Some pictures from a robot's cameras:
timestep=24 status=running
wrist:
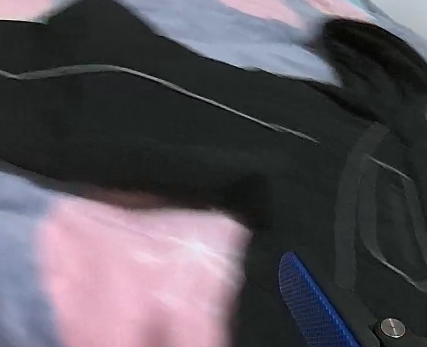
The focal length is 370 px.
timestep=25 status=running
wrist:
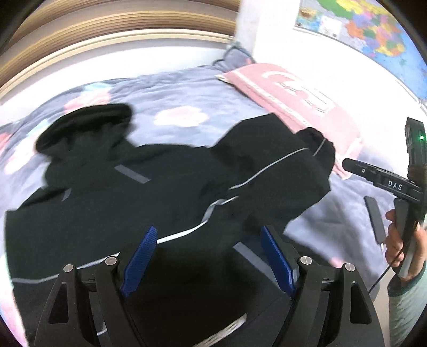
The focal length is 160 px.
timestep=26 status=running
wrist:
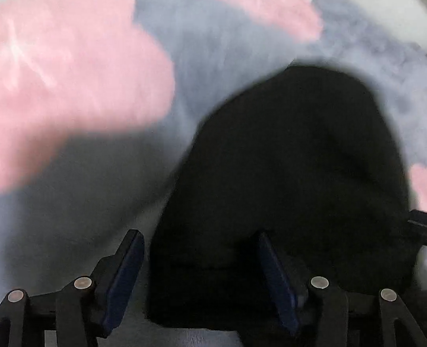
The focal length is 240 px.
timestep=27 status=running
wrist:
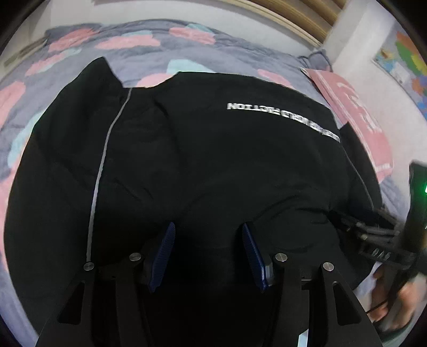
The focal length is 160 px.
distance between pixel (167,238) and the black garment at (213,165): 6 cm
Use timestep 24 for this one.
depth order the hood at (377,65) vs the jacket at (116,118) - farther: the hood
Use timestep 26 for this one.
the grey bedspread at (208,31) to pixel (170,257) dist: 15 cm
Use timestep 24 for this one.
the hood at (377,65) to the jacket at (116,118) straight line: 49 cm
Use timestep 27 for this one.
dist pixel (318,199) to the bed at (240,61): 55 cm
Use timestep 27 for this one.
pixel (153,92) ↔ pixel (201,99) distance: 5 cm
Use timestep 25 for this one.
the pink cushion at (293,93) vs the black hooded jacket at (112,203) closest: the black hooded jacket
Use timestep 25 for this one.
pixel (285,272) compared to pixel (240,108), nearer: pixel (285,272)
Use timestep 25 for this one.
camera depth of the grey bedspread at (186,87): 58 cm
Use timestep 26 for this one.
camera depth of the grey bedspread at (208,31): 16 cm
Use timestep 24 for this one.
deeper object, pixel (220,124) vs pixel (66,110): pixel (220,124)
